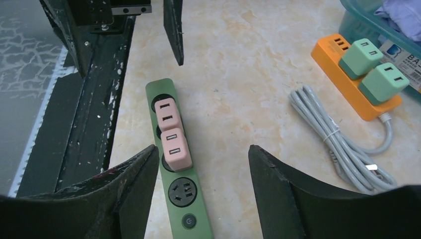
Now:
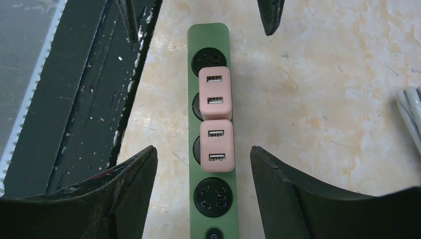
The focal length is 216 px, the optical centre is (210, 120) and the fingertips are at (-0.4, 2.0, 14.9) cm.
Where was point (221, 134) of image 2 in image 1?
[175, 137]
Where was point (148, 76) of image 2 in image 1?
[121, 124]
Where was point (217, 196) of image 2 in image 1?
[185, 189]
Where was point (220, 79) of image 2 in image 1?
[168, 105]
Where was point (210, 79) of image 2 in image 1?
[162, 107]
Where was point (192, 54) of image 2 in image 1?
[151, 100]
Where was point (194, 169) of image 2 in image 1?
[165, 175]
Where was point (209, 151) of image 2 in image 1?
[169, 149]
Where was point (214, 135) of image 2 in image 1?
[170, 139]
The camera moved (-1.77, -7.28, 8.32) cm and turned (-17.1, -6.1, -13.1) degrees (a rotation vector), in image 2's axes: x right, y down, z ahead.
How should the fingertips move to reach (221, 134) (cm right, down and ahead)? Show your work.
In image 1: (175, 137)
Lens distortion: small
Corrected for the turn = (175, 137) rotated by (17.1, 6.1, 13.1) degrees = (202, 66)
Parallax in y = 66 − 134 = -68 px
Pixels from centre = 66 − 120 = -54 px
Depth = (focal length × move down − pixels from centre × move ahead) / parallax = (216 × (-7.28) − (-54) × 8.32) / (-68) = (-1572.48 − (-449.28)) / (-68) = -1123.2 / (-68) = 16.5 cm
Right of the camera = (x − centre x) × depth / focal length = (221 − 210) × 16.5 / 216 = 0.8 cm
Down from the camera = (y − centre y) × depth / focal length = (134 − 120) × 16.5 / 216 = 1.1 cm
From the fingertips = (right, down, depth) − fingertips = (0.8, 1.1, 16.5) − (-0.4, 2.0, 14.9) = (1.2, -0.9, 1.6) cm
Would closing now pinch that exact spot? no
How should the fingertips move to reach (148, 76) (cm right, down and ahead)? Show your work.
In image 1: (121, 124)
Lens distortion: small
Corrected for the turn = (121, 124) rotated by (17.1, 6.1, 13.1) degrees = (152, 41)
Parallax in y = 41 − 76 = -35 px
Pixels from centre = 41 − 120 = -79 px
Depth = (focal length × move down − pixels from centre × move ahead) / parallax = (216 × (-7.28) − (-79) × 8.32) / (-35) = (-1572.48 − (-657.28)) / (-35) = -915.2 / (-35) = 26.1 cm
Right of the camera = (x − centre x) × depth / focal length = (148 − 210) × 26.1 / 216 = -7.5 cm
Down from the camera = (y − centre y) × depth / focal length = (76 − 120) × 26.1 / 216 = -5.3 cm
From the fingertips = (right, down, depth) − fingertips = (-7.5, -5.3, 26.1) − (-0.4, 2.0, 14.9) = (-7.1, -7.3, 11.2) cm
Would closing now pinch that exact spot? no
